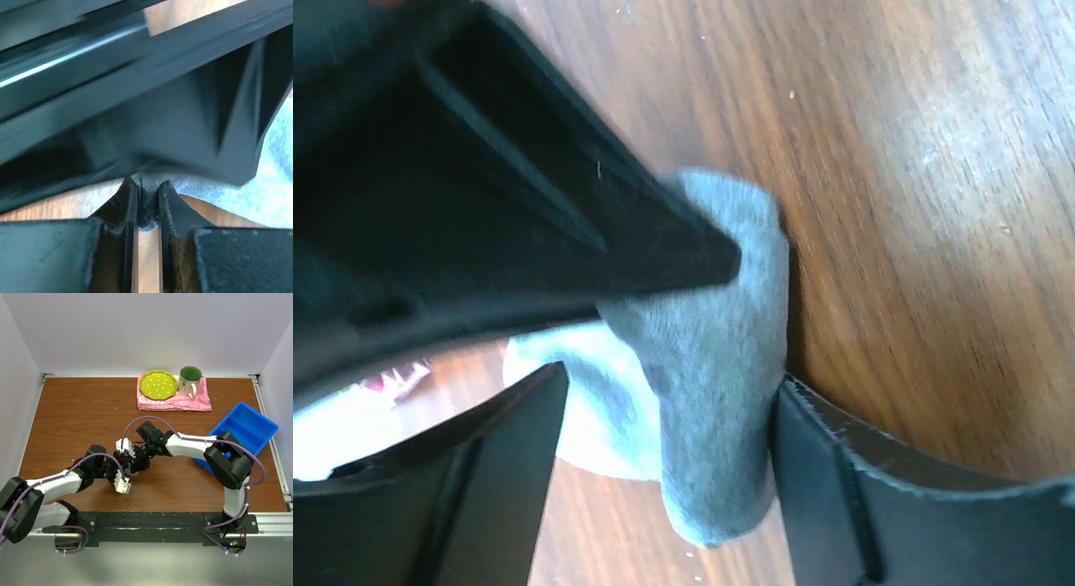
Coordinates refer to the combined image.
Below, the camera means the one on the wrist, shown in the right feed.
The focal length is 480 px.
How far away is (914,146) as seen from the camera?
11.3cm

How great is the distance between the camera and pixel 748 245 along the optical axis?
127 mm

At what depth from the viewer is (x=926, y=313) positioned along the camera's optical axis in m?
0.117

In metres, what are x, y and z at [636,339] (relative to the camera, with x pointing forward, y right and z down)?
(0.114, -0.013, 0.010)

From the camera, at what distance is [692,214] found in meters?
0.119

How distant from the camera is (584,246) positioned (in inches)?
4.01

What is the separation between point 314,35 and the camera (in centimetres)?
7.0

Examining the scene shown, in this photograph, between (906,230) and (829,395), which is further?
(829,395)

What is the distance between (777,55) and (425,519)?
0.444 feet

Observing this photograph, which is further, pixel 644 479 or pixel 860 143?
pixel 644 479

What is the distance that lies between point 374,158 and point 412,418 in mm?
438

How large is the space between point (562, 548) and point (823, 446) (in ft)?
0.776

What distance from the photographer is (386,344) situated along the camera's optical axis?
0.272 ft

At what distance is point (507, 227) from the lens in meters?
0.096

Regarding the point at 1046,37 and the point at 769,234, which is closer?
the point at 1046,37

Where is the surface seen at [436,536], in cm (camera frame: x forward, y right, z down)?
(7.4, -4.0, 3.8)

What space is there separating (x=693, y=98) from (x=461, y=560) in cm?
14.0
